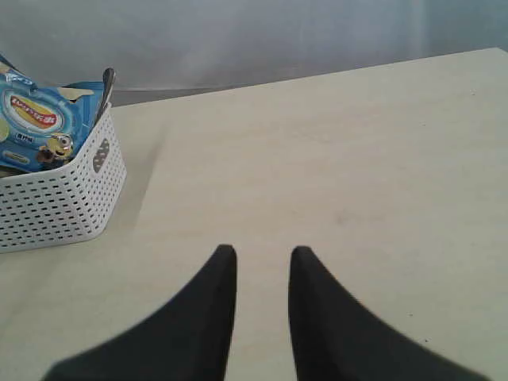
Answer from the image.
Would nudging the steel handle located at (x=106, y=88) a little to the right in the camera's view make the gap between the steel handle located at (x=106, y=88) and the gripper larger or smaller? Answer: smaller
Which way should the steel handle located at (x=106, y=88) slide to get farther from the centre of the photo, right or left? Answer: left
